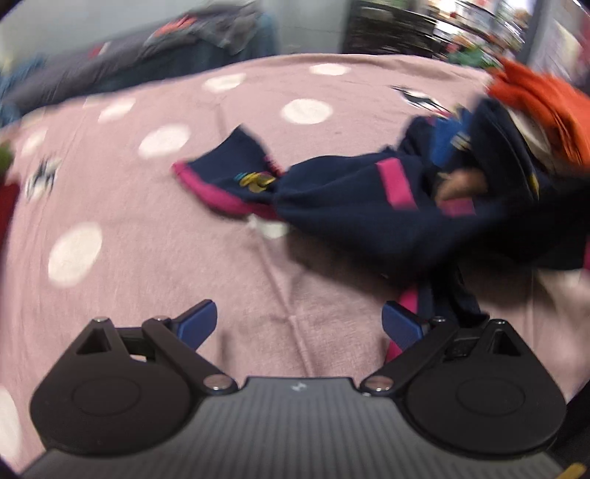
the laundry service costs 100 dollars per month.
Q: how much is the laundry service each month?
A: 100 dollars
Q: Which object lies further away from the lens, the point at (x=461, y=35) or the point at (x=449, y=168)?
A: The point at (x=461, y=35).
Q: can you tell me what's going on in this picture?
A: a gripper is held over a bed-like surface with a spotted cover, with some crumpled clothes or fabric lying on it.
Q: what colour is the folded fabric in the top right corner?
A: bright orange
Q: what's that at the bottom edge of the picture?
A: it's a dark gripper with two round black pads on its fingers.
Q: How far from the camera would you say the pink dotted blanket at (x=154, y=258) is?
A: That's 20.2 centimeters.
